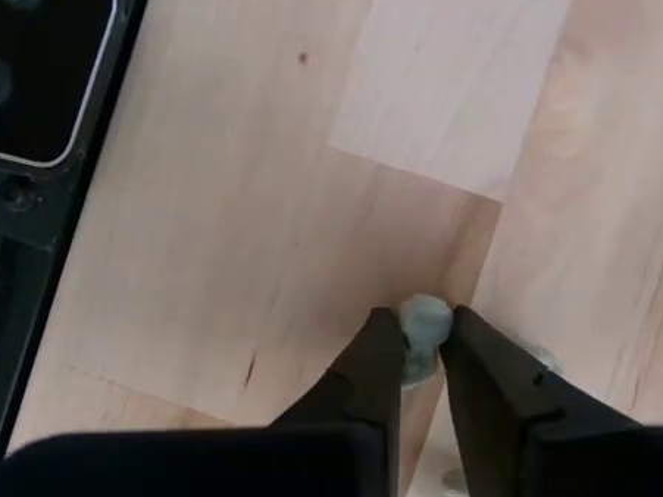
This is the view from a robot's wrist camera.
[INFO] farther item, the spot at (474, 355) vs the spot at (302, 172): The spot at (302, 172)
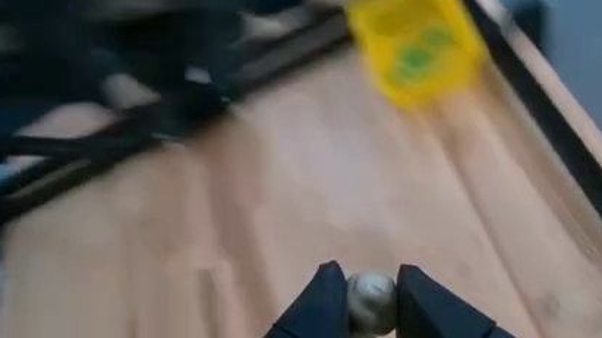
[INFO] farther item, the spot at (511, 176) vs the spot at (280, 128): The spot at (280, 128)
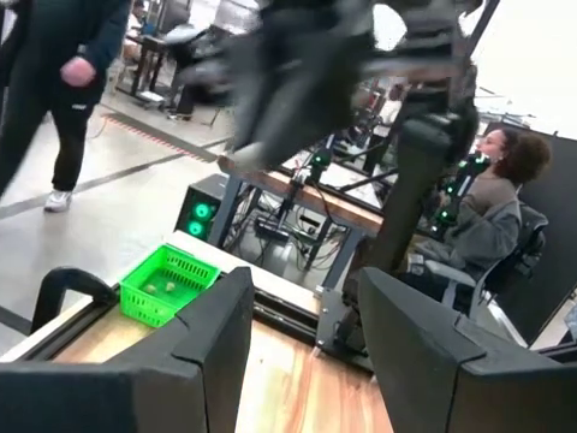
[INFO] farther item, the spot at (482, 225) vs the spot at (161, 188): The spot at (161, 188)
